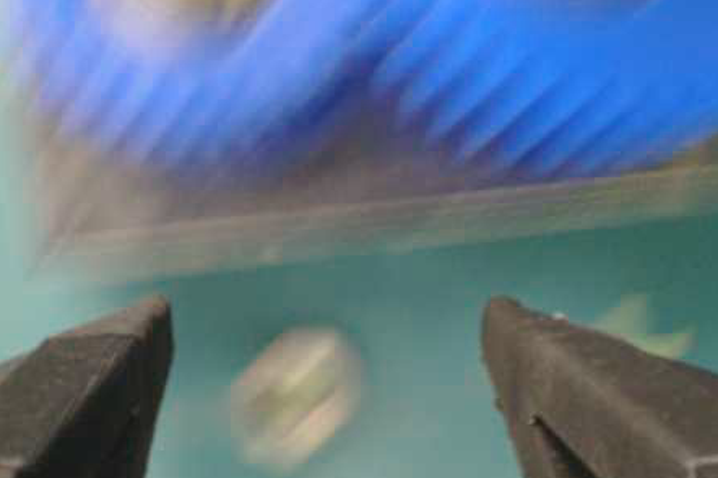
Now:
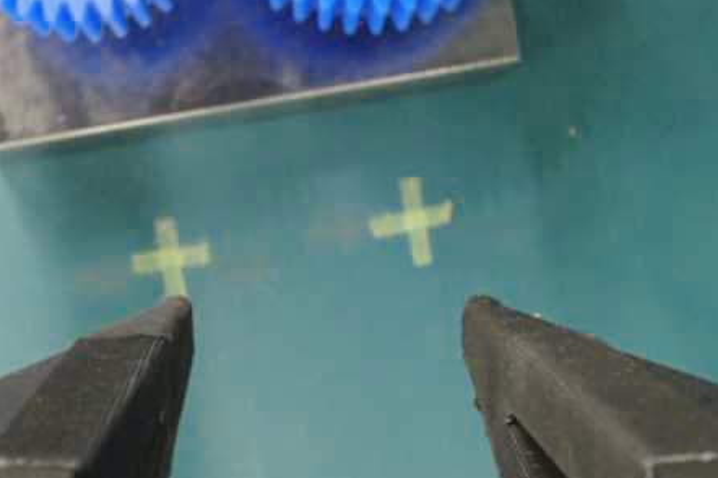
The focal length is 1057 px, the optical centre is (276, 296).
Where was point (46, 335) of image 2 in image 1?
hidden
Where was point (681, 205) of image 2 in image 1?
out of view
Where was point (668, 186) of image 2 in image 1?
out of view
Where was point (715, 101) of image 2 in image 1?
out of view
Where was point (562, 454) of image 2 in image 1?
on the gripper
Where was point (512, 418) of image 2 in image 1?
on the gripper
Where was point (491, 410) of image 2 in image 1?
on the gripper
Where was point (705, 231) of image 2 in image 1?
out of view
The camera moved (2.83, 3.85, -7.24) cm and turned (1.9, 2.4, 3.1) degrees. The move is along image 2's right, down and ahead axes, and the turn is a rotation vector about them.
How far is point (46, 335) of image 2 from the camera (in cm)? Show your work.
In image 1: hidden, so can't triangulate
Depth by eye ≈ 30.6 cm
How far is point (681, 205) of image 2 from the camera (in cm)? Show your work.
In image 1: out of view, so can't triangulate
Depth by eye ≈ 30.2 cm
